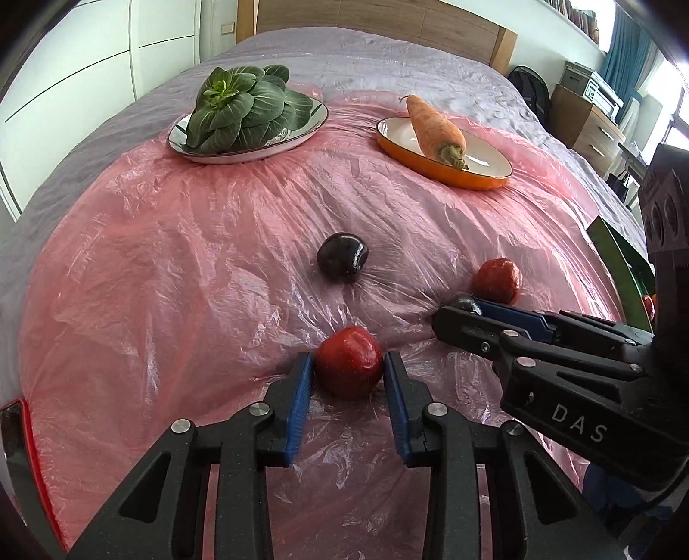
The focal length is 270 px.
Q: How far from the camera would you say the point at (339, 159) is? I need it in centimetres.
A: 21.2 cm
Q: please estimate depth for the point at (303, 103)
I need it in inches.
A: 8.8 in
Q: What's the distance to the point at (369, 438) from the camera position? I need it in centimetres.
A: 10.1 cm
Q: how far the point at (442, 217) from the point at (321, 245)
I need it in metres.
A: 0.093 m
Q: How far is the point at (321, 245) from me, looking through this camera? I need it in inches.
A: 6.0 in
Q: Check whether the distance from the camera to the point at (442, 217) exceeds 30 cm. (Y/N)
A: N
